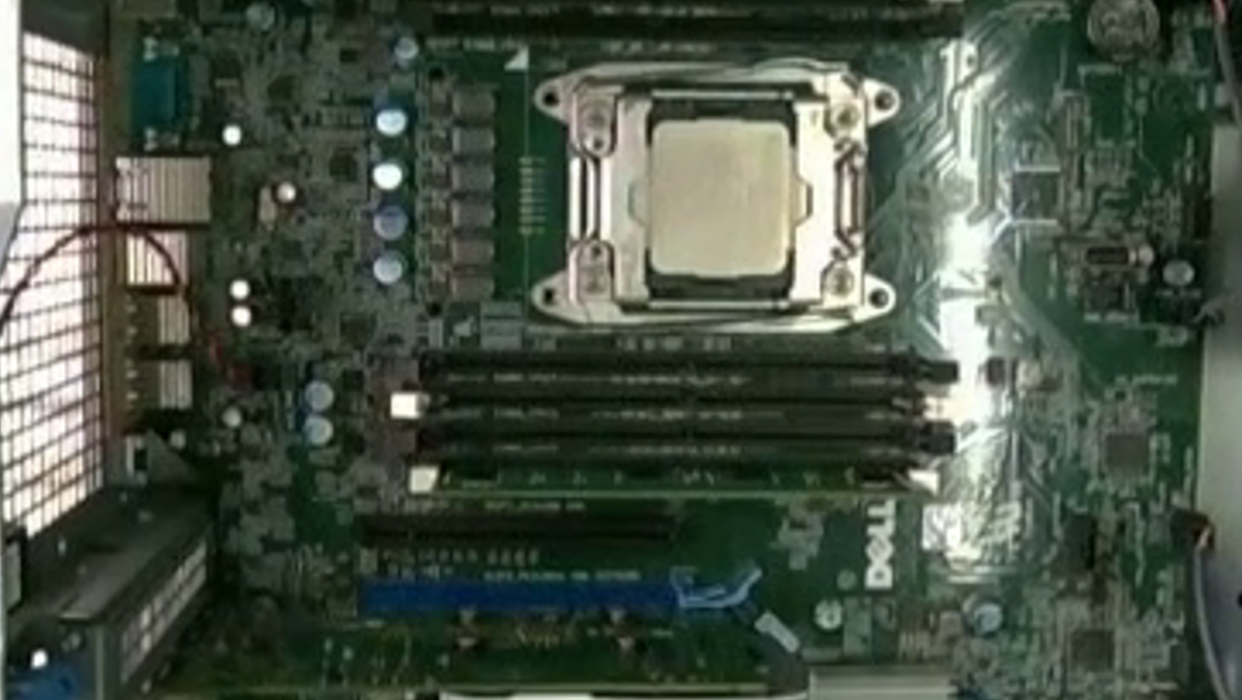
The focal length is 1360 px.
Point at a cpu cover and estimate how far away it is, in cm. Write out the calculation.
Position in the image: (715, 87)
Endpoints: (571, 195), (866, 195)
Apparent size = 866 - 571 = 295 px
Physical size ≈ 8.3 cm
Depth = focal length · physical size / apparent size = 1360 · 8.3 / 295 = 38.3 cm
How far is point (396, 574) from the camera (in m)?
0.393
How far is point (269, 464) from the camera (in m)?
0.391
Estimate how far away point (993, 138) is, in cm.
38.7
